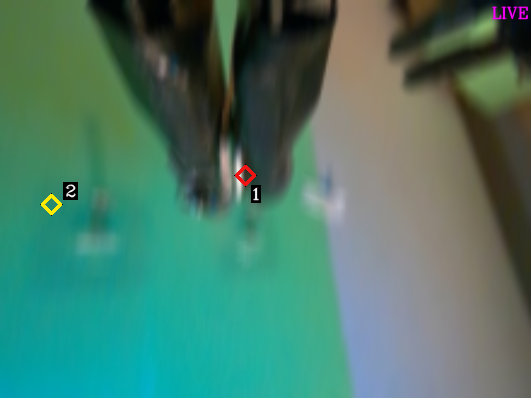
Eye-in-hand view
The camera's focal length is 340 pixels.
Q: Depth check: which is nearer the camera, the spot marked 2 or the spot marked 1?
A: spot marked 1
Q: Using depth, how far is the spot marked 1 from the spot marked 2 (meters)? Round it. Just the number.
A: 0.16
